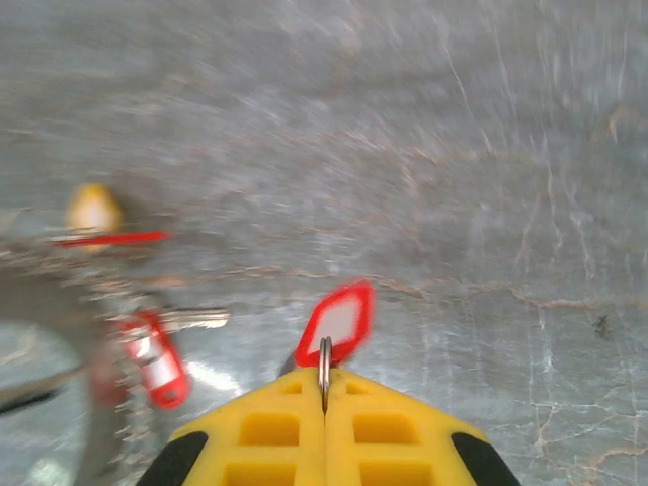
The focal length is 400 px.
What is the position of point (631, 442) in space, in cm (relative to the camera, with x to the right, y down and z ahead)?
(10.9, 7.3, 14.1)

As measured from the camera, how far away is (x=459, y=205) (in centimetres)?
15.7

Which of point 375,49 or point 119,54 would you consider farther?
point 119,54

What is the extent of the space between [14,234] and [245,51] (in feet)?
0.523

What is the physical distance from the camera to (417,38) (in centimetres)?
16.2

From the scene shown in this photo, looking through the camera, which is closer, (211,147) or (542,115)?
(542,115)

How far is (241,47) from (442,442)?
0.180 meters

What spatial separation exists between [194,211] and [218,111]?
1.87 inches

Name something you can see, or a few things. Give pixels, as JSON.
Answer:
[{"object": "red-tagged key", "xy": [339, 322]}]

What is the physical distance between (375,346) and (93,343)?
14.0 cm

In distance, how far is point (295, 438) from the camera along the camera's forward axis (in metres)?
0.072

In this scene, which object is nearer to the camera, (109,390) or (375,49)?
(375,49)

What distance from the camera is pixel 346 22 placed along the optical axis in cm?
17.0

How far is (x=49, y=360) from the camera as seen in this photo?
0.205 m

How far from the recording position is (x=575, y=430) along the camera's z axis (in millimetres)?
146

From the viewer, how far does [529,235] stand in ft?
0.495

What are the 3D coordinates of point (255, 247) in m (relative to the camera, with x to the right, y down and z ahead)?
(-0.033, 0.004, 0.178)

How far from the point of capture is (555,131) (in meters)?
0.149
